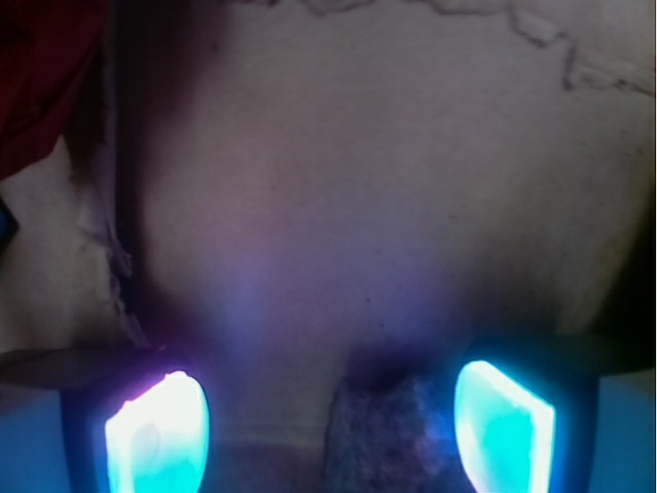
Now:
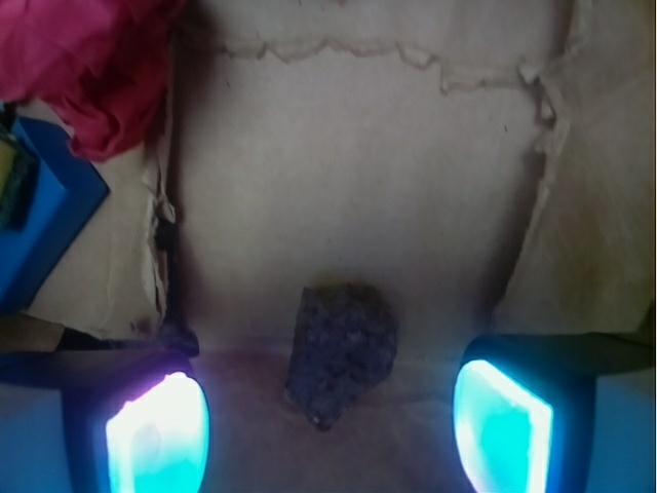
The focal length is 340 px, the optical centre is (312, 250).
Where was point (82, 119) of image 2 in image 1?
out of view
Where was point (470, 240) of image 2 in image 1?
[570, 303]
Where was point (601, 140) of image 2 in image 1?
out of view
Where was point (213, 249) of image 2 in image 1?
[189, 311]
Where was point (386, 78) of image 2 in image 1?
[484, 56]
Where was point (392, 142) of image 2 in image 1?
[482, 159]
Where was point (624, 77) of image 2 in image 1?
out of view
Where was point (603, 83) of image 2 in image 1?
out of view
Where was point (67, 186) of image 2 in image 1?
out of view
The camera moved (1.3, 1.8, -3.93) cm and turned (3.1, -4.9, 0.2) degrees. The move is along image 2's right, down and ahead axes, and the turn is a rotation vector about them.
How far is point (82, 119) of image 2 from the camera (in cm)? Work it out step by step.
In image 1: out of view, so can't triangulate
Depth by eye ≈ 6.9 cm
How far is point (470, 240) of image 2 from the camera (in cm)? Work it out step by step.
In image 1: (570, 303)
Lens distortion: too large to triangulate
Depth by eye ≈ 10.4 cm
